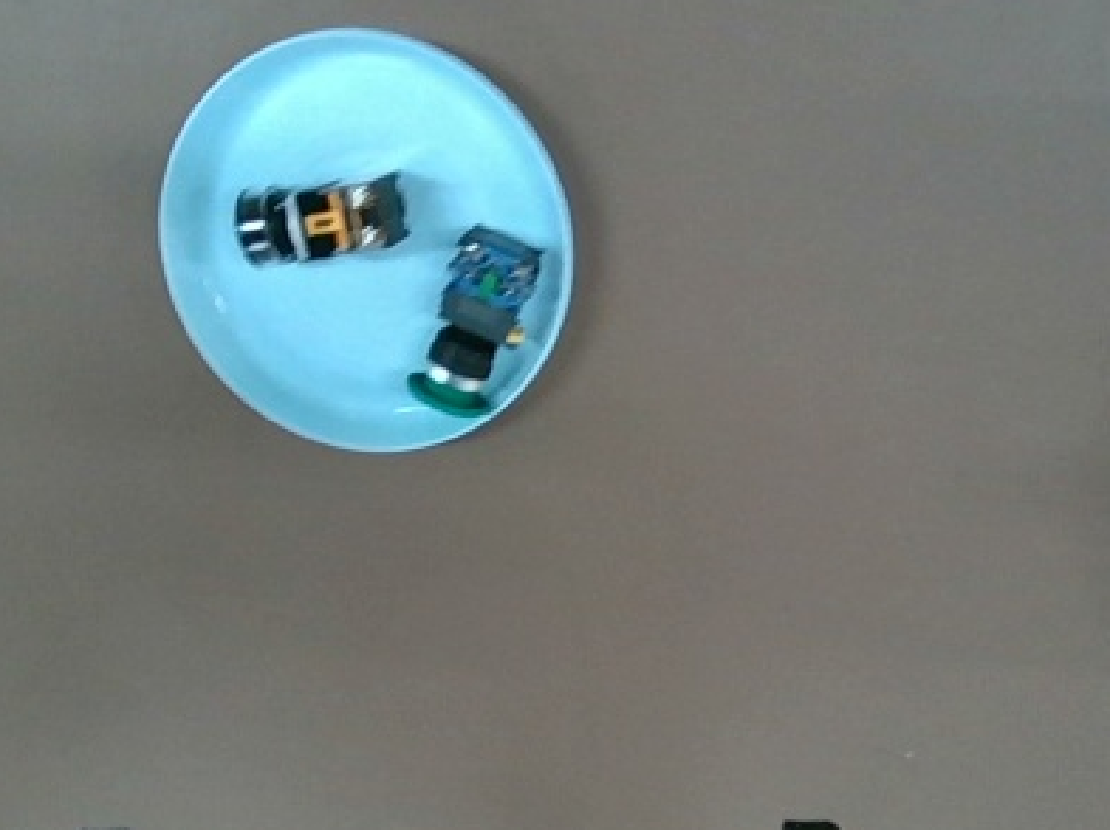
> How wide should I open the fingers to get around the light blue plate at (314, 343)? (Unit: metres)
I'd put it at 0.184 metres.
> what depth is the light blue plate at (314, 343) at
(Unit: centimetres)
51.0 centimetres, roughly.
